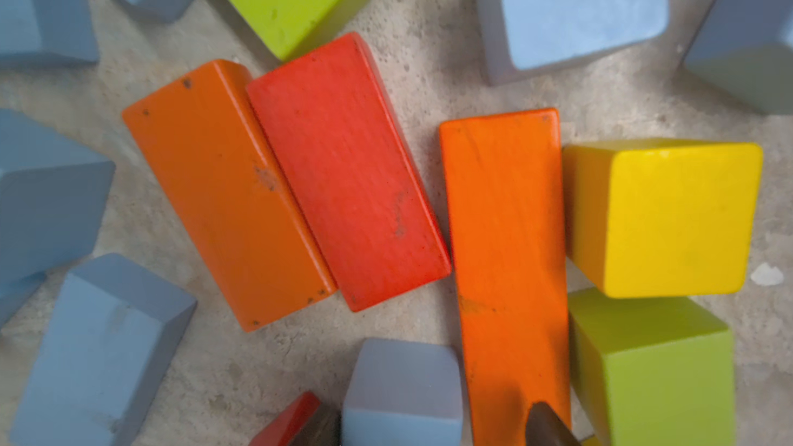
Operator: How close are the fingertips to the blue cube at pixel 401,429, distance-wise?
Robot: 1 cm
